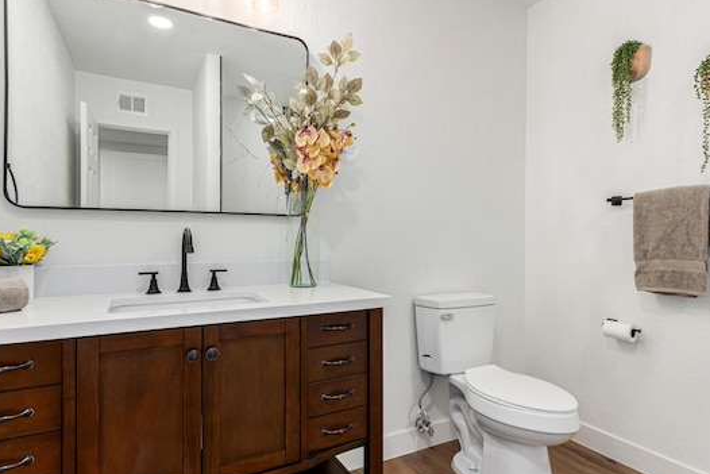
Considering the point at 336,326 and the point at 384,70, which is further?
the point at 384,70

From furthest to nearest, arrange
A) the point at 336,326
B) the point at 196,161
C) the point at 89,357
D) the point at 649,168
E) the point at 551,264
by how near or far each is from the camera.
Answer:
1. the point at 551,264
2. the point at 649,168
3. the point at 196,161
4. the point at 336,326
5. the point at 89,357

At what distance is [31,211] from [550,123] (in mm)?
2550

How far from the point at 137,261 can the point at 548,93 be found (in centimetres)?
236

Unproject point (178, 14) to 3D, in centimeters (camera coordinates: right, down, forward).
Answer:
(-69, -87, 162)

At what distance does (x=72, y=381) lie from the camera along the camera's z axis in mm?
1006

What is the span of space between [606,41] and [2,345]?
275 cm

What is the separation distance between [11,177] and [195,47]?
2.64 feet

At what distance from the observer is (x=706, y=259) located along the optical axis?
1.67 meters

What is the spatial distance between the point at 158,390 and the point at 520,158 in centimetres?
232

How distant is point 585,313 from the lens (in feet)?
7.41

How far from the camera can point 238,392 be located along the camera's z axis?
1.22 m

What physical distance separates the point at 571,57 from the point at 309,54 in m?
1.49

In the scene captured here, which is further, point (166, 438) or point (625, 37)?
point (625, 37)

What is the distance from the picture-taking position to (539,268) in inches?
98.9

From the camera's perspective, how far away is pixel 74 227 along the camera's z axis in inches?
57.7

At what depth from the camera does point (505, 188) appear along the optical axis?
8.25ft

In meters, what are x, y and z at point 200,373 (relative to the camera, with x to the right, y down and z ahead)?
(-0.44, 0.38, 1.16)

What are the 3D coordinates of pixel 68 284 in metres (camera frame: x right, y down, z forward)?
(-0.99, 0.16, 1.43)

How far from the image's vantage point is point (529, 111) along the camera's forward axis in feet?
8.43

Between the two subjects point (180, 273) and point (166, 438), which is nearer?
point (166, 438)

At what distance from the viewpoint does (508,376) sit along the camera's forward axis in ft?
6.30

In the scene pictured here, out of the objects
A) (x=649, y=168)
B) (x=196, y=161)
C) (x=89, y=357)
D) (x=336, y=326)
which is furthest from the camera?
(x=649, y=168)
